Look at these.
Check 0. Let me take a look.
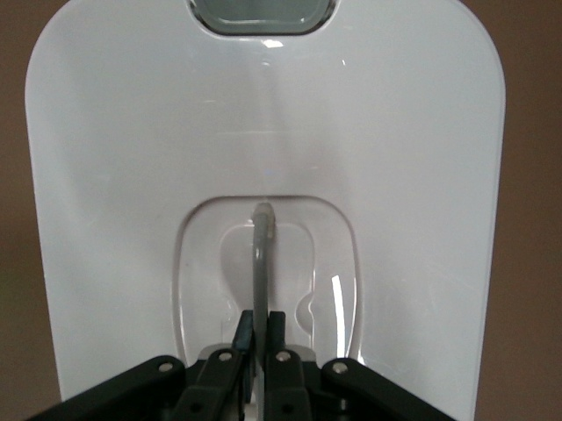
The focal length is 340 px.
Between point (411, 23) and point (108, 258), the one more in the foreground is point (411, 23).
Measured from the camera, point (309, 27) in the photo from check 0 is fifteen centimetres away.
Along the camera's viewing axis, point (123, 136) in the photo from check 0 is sixteen centimetres out.
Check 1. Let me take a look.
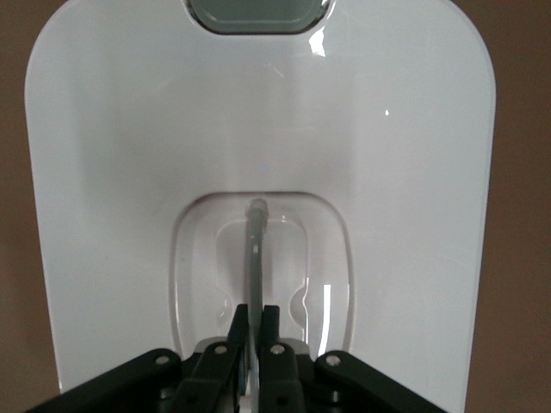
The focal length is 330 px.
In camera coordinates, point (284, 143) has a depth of sixteen centimetres.
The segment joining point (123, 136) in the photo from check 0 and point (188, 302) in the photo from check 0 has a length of nine centimetres.
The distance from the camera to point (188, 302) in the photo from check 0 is seventeen centimetres.
